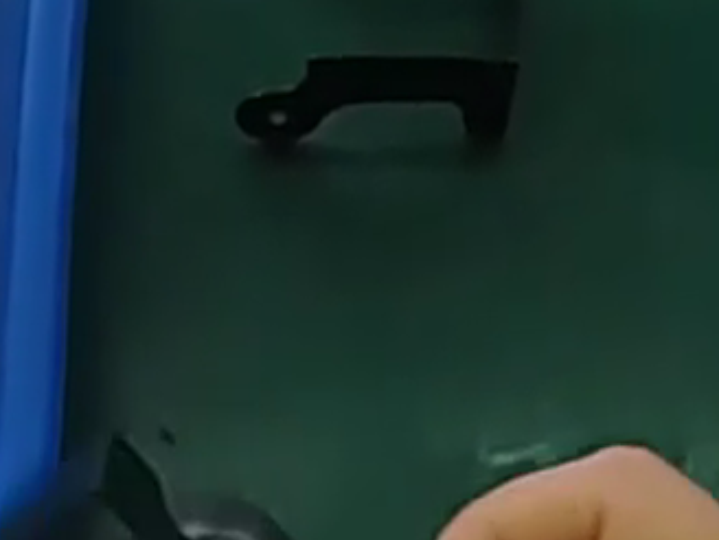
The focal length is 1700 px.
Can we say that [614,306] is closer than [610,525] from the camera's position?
No

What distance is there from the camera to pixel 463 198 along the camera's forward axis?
0.337m

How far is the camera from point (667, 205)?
33.2 cm

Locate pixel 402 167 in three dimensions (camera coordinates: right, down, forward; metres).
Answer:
(0.009, -0.020, 0.341)

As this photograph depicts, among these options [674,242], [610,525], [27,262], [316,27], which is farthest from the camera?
[316,27]

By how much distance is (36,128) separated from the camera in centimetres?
31.1

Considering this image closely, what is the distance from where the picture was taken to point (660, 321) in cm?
32.2

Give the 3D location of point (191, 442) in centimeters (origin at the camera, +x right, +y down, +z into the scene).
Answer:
(-3.1, 3.1, 30.9)

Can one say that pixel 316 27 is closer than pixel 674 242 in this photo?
No

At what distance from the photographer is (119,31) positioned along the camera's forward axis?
1.194ft

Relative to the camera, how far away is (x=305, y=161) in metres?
0.342

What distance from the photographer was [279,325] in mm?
323

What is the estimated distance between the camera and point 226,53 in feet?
1.175

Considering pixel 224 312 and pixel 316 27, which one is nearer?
pixel 224 312

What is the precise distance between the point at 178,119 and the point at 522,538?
158 millimetres

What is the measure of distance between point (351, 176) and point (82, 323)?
6.1 cm

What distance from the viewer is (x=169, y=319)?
322 mm

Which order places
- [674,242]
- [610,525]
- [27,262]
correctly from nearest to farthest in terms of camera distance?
1. [610,525]
2. [27,262]
3. [674,242]

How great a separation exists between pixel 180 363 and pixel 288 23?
8.6 cm

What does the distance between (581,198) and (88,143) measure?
100mm

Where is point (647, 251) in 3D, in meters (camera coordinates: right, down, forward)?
(0.055, -0.004, 0.328)

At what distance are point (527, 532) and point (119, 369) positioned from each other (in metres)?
0.121
